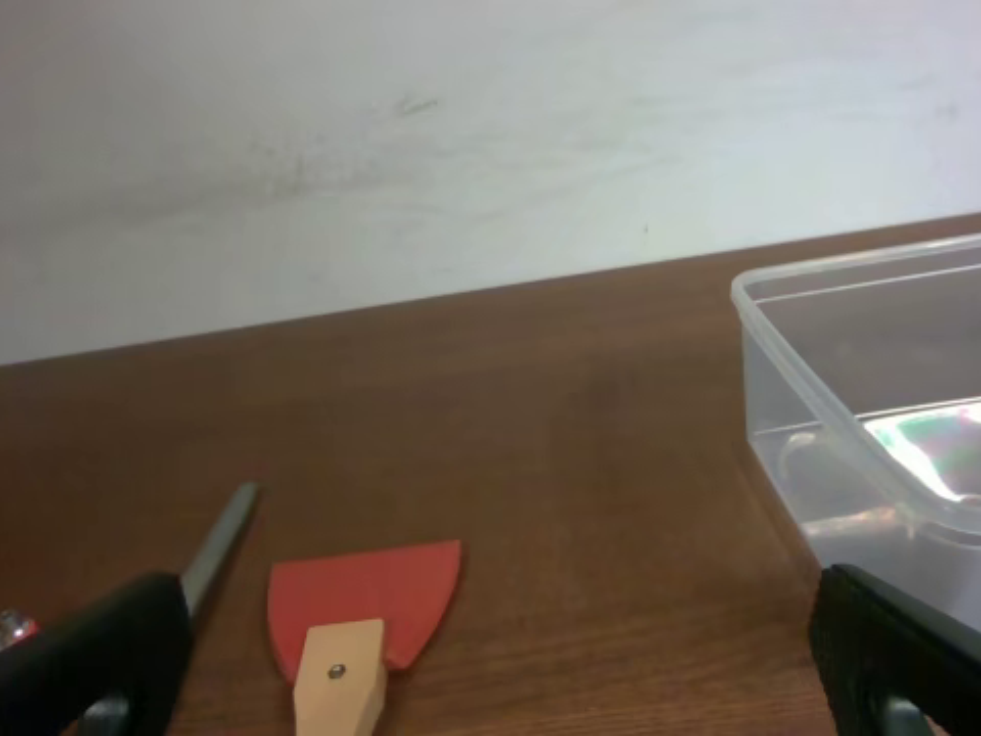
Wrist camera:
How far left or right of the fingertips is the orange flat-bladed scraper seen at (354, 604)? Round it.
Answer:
Left: 7cm.
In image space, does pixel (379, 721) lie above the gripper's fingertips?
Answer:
No.
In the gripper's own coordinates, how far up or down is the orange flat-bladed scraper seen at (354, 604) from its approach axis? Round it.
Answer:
Down: 16cm.
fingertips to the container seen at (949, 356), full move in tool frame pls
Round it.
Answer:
Right: 24cm, down: 8cm, forward: 25cm.
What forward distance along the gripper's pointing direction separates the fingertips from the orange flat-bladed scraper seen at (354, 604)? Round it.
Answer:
16cm.
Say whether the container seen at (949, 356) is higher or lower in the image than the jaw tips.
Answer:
Higher.
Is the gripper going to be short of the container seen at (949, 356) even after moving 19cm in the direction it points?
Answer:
Yes.
